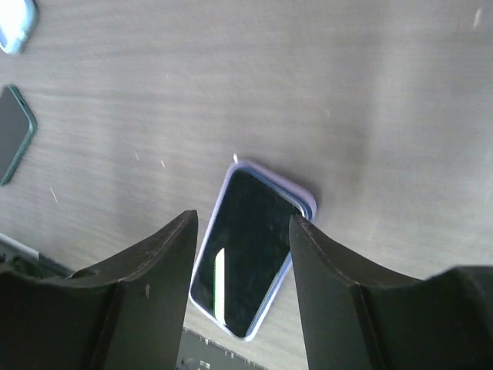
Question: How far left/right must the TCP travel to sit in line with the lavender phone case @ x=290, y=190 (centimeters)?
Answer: right: 3.3

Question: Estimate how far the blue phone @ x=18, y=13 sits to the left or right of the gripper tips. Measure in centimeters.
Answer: left: 25.7

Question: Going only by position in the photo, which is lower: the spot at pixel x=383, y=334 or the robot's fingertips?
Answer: the spot at pixel x=383, y=334

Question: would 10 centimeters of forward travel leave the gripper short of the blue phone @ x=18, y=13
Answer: yes

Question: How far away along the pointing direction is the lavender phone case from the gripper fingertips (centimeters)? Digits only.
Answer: 5.5

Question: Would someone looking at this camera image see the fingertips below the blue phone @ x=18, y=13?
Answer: yes

